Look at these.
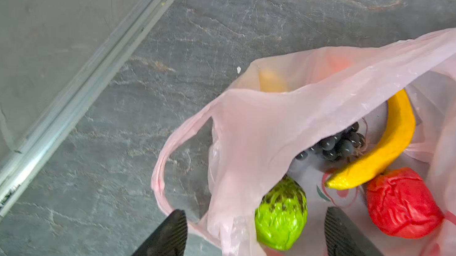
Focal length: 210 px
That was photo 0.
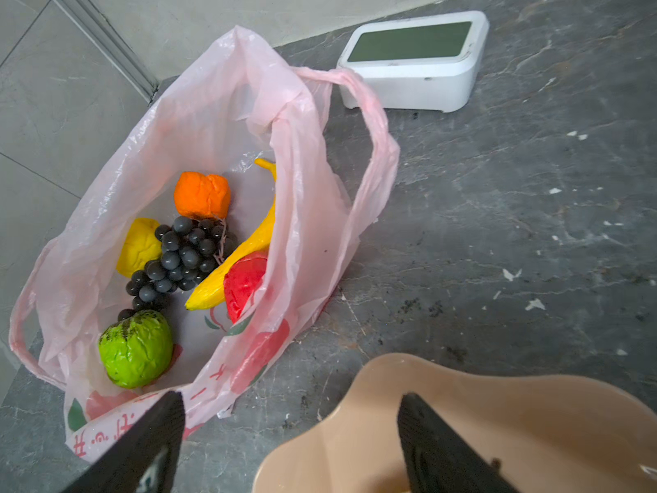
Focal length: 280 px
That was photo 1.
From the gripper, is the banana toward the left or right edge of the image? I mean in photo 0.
Right
